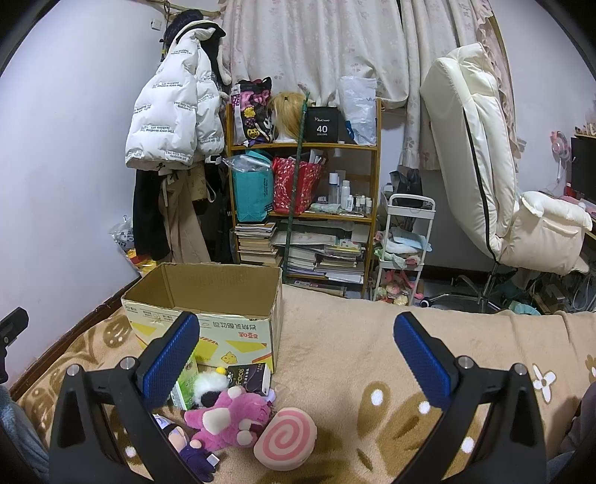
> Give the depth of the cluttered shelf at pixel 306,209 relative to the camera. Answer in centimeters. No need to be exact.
106 centimeters
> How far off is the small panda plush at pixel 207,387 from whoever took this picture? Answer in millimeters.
244 millimeters
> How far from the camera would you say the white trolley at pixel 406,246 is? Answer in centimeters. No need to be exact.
88 centimeters
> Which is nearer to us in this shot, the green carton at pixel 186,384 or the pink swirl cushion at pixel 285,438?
the pink swirl cushion
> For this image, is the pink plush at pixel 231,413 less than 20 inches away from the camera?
yes
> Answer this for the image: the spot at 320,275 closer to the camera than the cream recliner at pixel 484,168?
no
